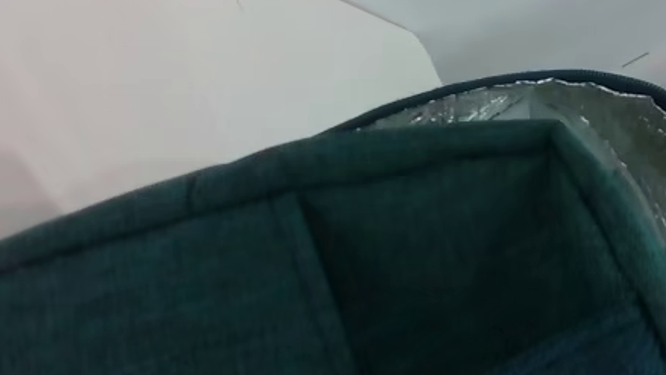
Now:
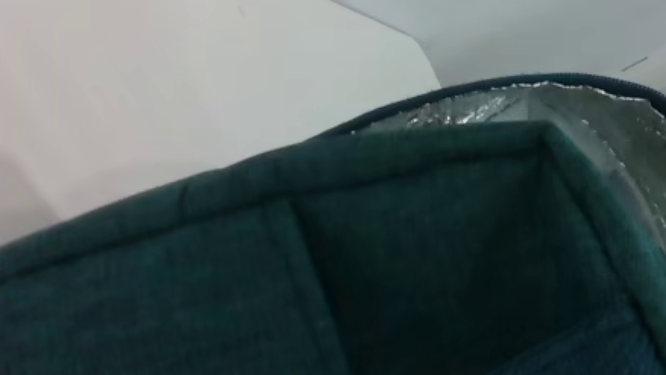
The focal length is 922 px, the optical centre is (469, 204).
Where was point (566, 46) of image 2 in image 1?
[566, 42]
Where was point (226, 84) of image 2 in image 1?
[226, 79]
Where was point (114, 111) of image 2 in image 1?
[114, 106]
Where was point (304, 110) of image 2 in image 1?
[304, 105]
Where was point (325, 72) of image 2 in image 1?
[325, 67]
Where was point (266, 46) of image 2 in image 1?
[266, 41]
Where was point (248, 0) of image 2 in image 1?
out of view
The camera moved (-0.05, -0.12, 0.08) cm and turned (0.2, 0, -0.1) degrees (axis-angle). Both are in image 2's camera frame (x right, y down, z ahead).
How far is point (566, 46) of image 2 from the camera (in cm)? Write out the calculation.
Same point in image 1: (566, 42)
Lens distortion: small
Without the rotation = (566, 42) rotated by (-0.2, 0, 0.1) degrees = (566, 45)
Parallax in y = 45 - 46 = -1 px, too small to triangulate
Depth: about 104.1 cm
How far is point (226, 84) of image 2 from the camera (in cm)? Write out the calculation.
Same point in image 1: (226, 79)
Lens distortion: small
Without the rotation = (226, 79) rotated by (-0.2, 0, 0.1) degrees = (226, 82)
Parallax in y = 82 - 84 = -2 px, too small to triangulate
Depth: about 49.5 cm
